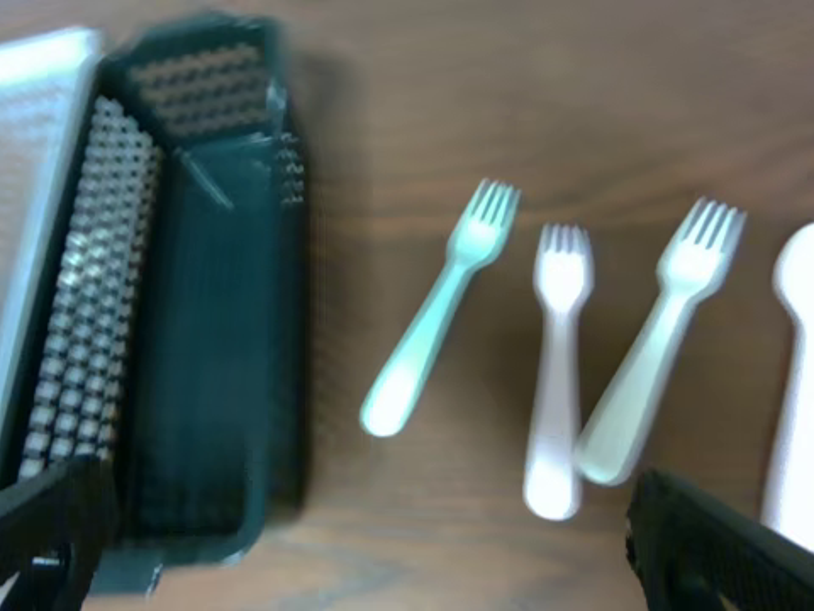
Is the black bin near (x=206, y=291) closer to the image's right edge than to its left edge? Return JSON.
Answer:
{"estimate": "no"}
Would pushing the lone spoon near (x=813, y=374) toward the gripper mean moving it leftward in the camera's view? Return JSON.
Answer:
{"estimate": "yes"}
